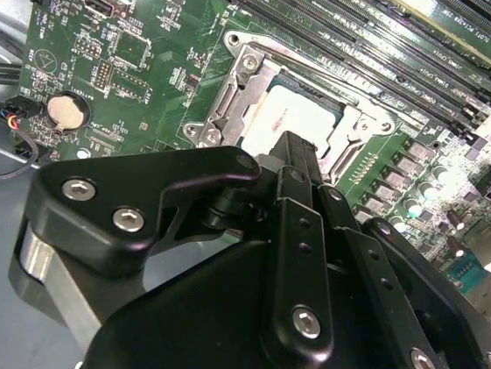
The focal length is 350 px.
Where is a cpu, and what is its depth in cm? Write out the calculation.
Location: (287, 116)
Opposite edges: (255, 113), (327, 149)
Apparent size = √((327 − 255)² + (149 − 113)²) = 80 px
Actual size ≈ 4.5 cm
Distance = focal length × actual size / apparent size = 350 × 4.5 / 80 = 19.7 cm
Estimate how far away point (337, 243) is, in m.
0.102
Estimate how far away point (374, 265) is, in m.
0.088
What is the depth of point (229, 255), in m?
0.080
